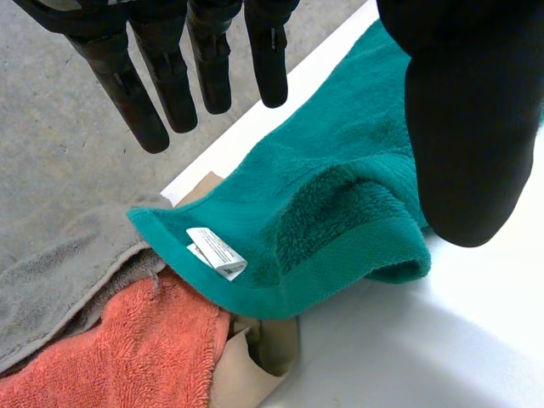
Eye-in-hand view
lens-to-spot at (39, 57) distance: 45.5 cm
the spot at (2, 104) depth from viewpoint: 44.8 cm
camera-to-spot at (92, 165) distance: 52.3 cm
